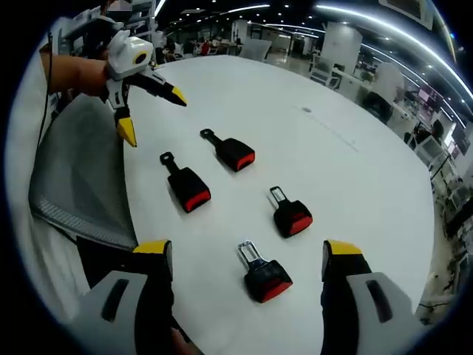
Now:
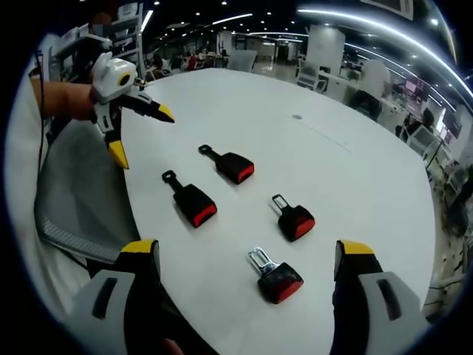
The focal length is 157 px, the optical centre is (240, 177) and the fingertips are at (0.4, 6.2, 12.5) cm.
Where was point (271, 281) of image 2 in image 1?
[258, 278]
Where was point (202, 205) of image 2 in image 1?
[196, 190]
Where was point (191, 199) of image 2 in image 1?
[185, 182]
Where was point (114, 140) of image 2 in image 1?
[124, 117]
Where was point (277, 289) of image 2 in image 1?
[264, 287]
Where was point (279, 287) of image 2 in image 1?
[266, 285]
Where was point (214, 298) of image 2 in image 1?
[199, 289]
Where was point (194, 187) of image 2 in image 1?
[190, 171]
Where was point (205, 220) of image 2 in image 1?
[198, 206]
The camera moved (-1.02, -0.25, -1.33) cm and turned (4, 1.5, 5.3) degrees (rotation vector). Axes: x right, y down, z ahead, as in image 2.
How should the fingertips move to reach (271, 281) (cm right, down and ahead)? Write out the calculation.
Same point in image 1: (258, 278)
Lens distortion: too large to triangulate
Estimated depth ≈ 17.0 cm
Right of the camera ≈ 4.0 cm
Down from the camera ≈ 13.7 cm
Offset = (right, down, depth) − fingertips = (4.0, 13.7, 17.0) − (0.4, 6.2, 12.5) = (3.6, 7.5, 4.5) cm
Would closing now pinch that exact spot? no
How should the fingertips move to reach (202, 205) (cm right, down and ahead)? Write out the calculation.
Same point in image 1: (196, 190)
Lens distortion: too large to triangulate
Estimated depth ≈ 24.5 cm
Right of the camera ≈ -6.3 cm
Down from the camera ≈ 4.5 cm
Offset = (right, down, depth) − fingertips = (-6.3, 4.5, 24.5) − (0.4, 6.2, 12.5) = (-6.7, -1.7, 12.0) cm
Would closing now pinch that exact spot? no
